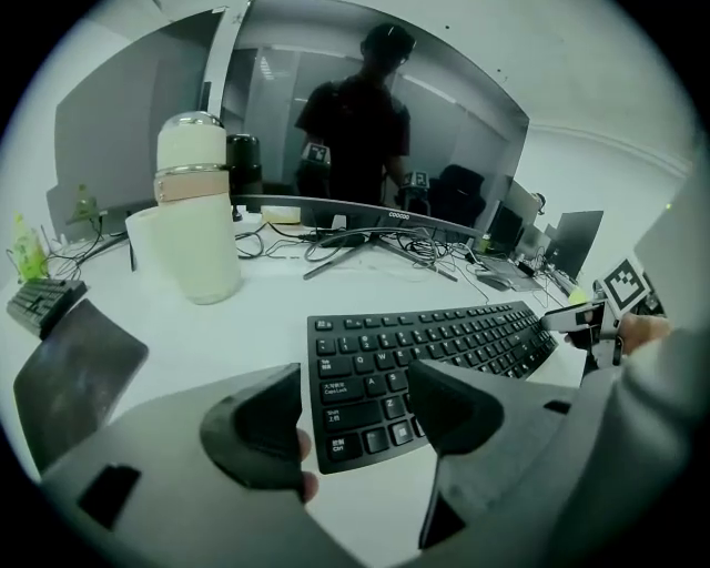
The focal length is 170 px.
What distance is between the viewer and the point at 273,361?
0.143m

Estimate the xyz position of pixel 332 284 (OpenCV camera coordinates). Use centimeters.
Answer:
(-3.9, 0.4, 26.2)

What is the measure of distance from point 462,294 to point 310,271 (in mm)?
304

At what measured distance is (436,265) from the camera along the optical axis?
1.331ft

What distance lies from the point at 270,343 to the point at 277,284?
10.3cm

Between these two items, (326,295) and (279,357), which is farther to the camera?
(326,295)

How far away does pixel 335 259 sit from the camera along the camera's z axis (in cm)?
32.7

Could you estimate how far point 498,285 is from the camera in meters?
0.376

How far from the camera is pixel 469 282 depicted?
373 millimetres

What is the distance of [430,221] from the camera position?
1.080 feet

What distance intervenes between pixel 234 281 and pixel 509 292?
63.7cm

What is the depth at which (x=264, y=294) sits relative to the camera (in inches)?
8.43

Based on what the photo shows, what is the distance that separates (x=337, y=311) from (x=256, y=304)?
106mm

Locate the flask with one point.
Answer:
[195,211]

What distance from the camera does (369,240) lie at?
1.353ft

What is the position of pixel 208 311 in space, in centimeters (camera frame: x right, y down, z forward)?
(-18.8, 3.7, 16.9)

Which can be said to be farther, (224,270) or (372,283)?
(372,283)

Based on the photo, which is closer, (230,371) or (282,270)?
(230,371)
